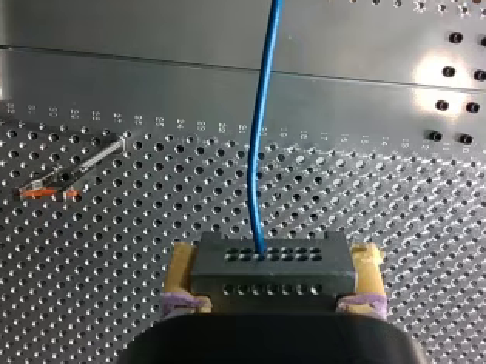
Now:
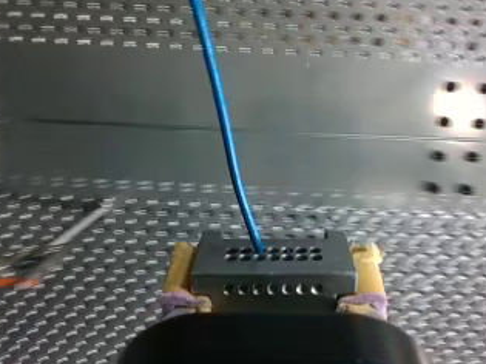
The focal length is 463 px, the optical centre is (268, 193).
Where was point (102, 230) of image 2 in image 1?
[120, 163]
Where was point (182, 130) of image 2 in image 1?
[199, 69]
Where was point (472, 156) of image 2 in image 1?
[473, 107]
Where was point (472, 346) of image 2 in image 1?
[462, 289]
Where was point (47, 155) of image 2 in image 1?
[66, 87]
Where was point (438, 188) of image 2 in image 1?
[439, 137]
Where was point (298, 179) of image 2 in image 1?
[307, 122]
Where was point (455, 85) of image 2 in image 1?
[460, 36]
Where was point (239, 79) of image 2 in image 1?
[256, 21]
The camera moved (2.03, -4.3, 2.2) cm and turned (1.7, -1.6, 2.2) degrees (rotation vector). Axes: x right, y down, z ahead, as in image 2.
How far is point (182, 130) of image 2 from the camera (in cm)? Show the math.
In image 1: (199, 69)
Lens distortion: small
With the camera's turn undone = (199, 69) rotated by (-1.7, 1.6, -2.2) degrees = (208, 87)
Shift in y = 87 - 130 = -43 px
Pixels from centre = 87 - 193 = -106 px
Depth = (focal length * move down - pixels from centre * move ahead) / shift = (463 * (-4.3) - (-106) * 2.2) / (-43) = (-1990.9 - (-233.2)) / (-43) = -1757.7 / (-43) = 40.9 cm
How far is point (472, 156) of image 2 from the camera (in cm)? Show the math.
In image 1: (473, 107)
Lens distortion: small
With the camera's turn undone = (473, 107) rotated by (-1.7, 1.6, -2.2) degrees = (484, 112)
Shift in y = 112 - 156 = -44 px
Pixels from centre = 112 - 193 = -81 px
Depth = (focal length * move down - pixels from centre * move ahead) / shift = (463 * (-4.3) - (-81) * 2.2) / (-44) = (-1990.9 - (-178.2)) / (-44) = -1812.7 / (-44) = 41.2 cm
